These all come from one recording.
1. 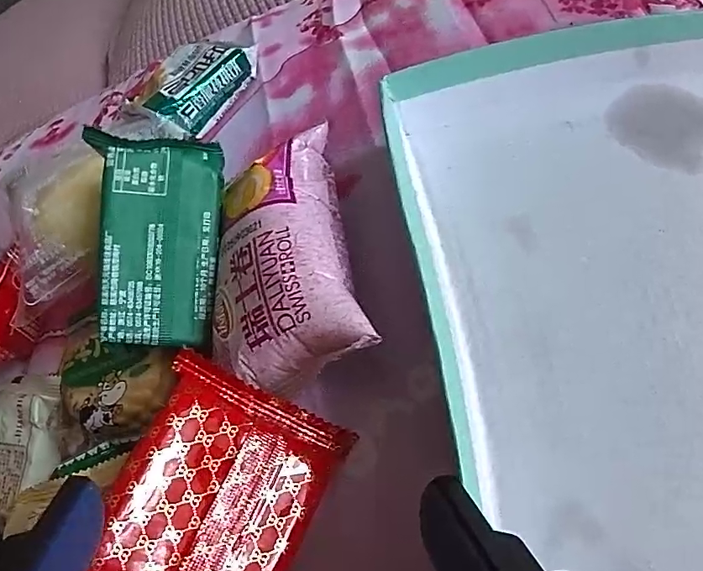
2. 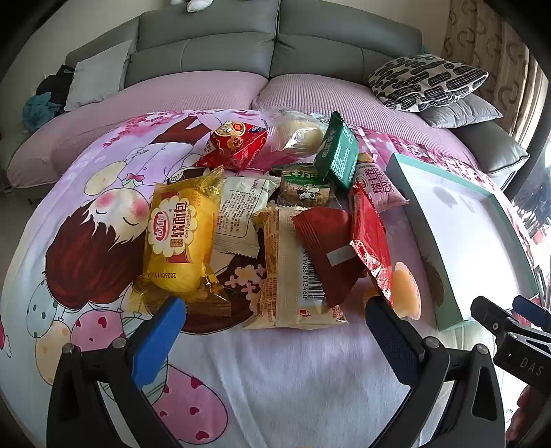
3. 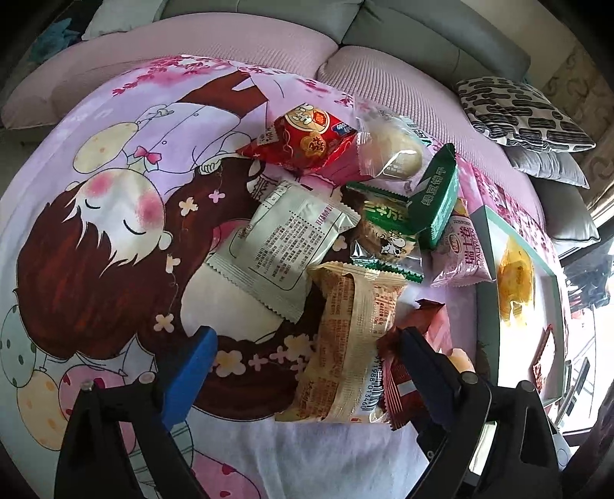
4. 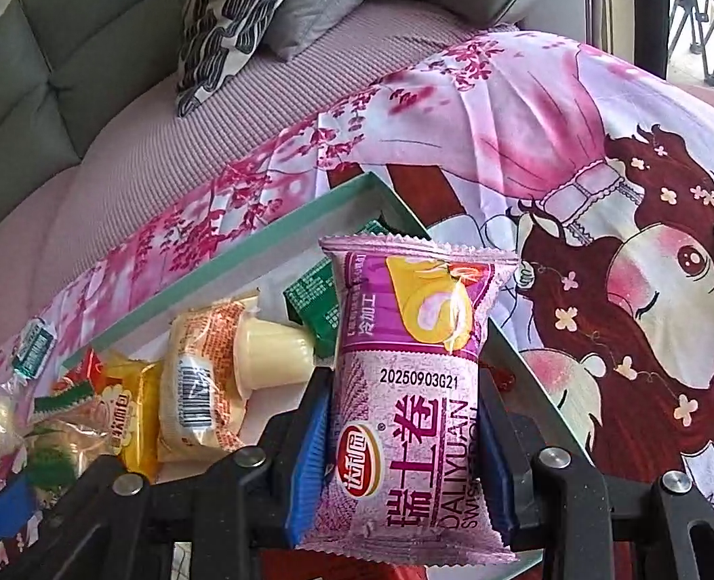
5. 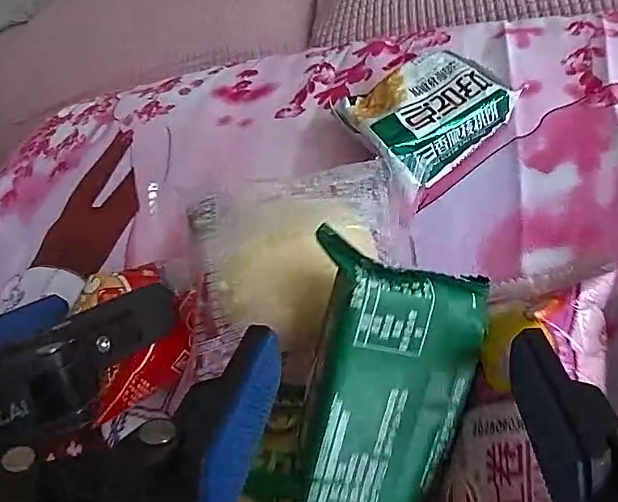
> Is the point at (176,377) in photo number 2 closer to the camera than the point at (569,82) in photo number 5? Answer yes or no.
Yes.
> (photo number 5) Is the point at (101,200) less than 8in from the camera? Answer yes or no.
No.
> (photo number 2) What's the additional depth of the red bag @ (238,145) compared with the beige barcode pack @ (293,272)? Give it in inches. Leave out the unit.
2.5
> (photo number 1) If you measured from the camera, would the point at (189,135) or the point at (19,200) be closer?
point at (19,200)
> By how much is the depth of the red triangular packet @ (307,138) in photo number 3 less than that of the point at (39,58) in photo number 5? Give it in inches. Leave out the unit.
18.6
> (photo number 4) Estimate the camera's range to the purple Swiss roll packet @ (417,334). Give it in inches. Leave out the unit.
4.0
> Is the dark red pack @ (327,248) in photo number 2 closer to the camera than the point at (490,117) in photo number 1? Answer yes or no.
Yes.
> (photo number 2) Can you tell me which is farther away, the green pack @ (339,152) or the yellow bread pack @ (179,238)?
green pack
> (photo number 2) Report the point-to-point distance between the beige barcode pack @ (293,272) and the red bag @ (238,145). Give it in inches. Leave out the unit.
5.3
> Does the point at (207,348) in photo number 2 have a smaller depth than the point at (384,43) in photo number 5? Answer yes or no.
Yes.
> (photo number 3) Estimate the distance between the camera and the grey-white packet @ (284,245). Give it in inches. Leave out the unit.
5.4
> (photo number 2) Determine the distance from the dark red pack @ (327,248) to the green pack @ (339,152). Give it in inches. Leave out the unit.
4.7
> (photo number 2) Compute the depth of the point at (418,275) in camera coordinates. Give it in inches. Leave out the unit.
6.6
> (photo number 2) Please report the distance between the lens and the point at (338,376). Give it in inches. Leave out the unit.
4.6
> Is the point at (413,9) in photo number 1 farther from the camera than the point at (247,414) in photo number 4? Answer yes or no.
Yes.
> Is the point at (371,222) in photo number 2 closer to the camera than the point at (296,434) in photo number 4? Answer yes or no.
No.
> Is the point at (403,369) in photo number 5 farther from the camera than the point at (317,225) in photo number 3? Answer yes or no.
No.
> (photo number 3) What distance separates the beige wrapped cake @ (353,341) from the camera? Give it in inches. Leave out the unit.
4.1
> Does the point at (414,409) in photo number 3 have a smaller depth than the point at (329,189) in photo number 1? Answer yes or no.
Yes.
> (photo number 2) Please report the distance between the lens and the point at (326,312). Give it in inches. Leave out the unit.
4.8
